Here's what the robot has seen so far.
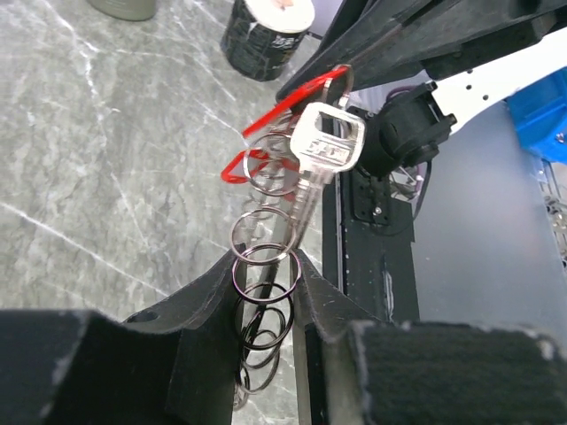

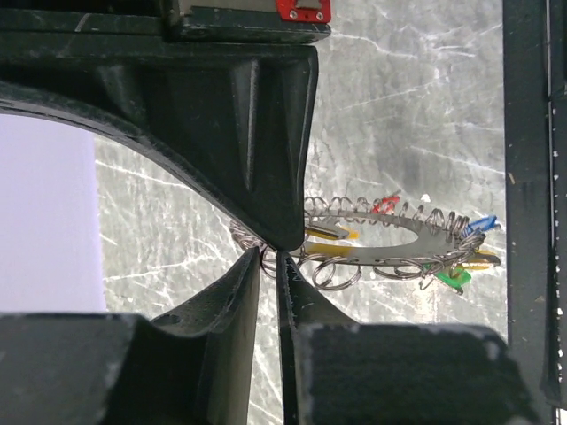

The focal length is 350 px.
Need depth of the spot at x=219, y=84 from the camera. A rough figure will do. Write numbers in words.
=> Twelve centimetres
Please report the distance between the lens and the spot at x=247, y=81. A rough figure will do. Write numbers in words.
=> Eleven centimetres
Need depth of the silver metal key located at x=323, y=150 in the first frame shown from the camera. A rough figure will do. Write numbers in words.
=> Eleven centimetres
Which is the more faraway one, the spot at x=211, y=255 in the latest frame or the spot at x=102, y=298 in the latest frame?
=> The spot at x=102, y=298 in the latest frame
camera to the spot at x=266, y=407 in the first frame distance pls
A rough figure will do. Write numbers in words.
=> Thirty-six centimetres
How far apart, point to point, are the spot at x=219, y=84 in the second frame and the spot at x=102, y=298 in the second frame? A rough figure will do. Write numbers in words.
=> Seventy-four centimetres
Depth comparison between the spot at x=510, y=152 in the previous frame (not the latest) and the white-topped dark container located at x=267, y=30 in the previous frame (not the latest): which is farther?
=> The spot at x=510, y=152 in the previous frame (not the latest)
